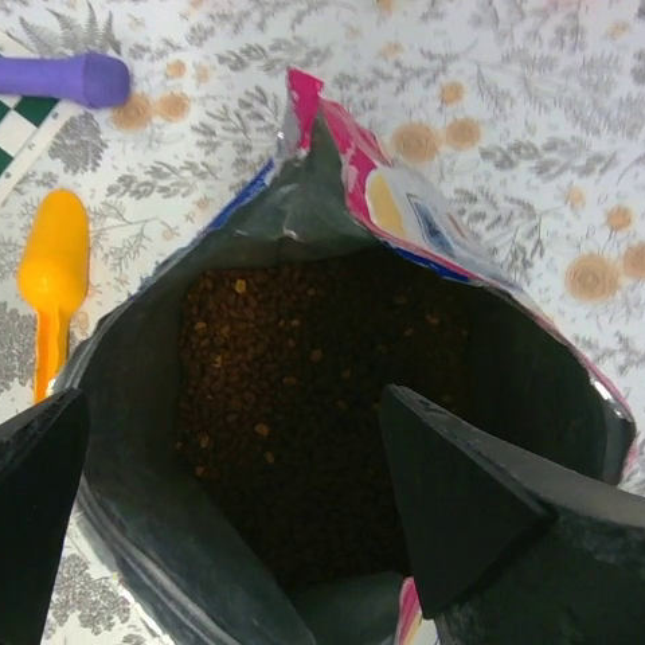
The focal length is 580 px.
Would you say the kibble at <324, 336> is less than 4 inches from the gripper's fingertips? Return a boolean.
false
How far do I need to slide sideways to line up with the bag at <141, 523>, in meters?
Probably 0.033 meters to the left.
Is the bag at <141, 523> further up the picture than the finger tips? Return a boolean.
False.
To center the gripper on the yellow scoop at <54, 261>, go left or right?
Left!
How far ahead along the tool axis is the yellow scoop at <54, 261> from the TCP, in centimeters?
Around 28.5 centimeters forward.
